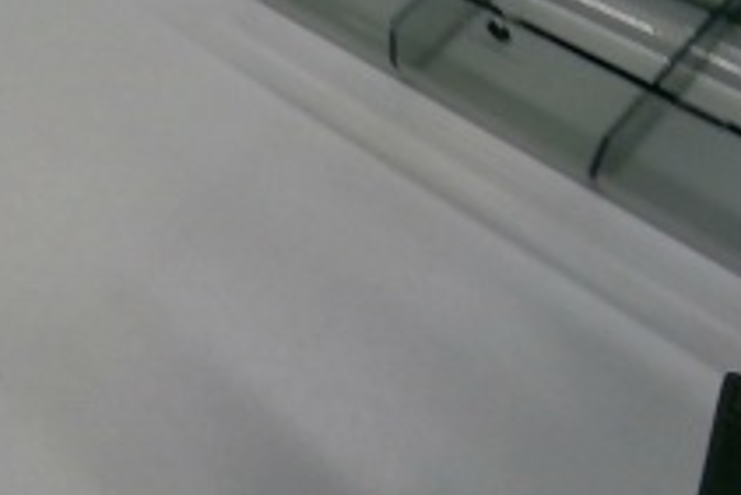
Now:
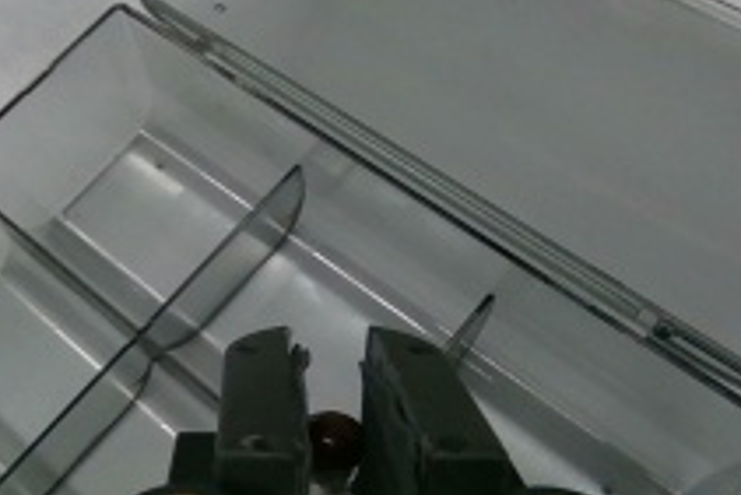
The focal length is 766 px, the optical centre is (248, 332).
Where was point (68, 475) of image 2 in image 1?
[442, 45]
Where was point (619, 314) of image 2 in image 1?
out of view
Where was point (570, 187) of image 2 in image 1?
out of view
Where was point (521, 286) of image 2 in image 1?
out of view
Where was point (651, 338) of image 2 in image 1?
out of view
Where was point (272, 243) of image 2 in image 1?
out of view
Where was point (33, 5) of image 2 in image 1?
out of view
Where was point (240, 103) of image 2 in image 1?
out of view
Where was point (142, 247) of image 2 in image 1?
out of view
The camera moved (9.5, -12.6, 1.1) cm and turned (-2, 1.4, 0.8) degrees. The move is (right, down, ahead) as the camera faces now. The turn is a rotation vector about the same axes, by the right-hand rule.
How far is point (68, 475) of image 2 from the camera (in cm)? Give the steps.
Same point in image 1: (442, 45)
Lens distortion: small
Corrected for the turn = (442, 45) rotated by (2, -1.4, -0.8) degrees = (421, 13)
Parallax in y = 13 - 475 = -462 px
Pixels from centre = 13 - 332 = -319 px
Depth = (focal length · move down - pixels from centre · move ahead) / parallax = (766 · (-12.6) - (-319) · 1.1) / (-462) = (-9651.6 - (-350.9)) / (-462) = -9300.7 / (-462) = 20.1 cm
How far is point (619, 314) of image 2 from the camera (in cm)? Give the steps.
Same point in image 1: out of view, so can't triangulate
Depth ≈ 15.1 cm
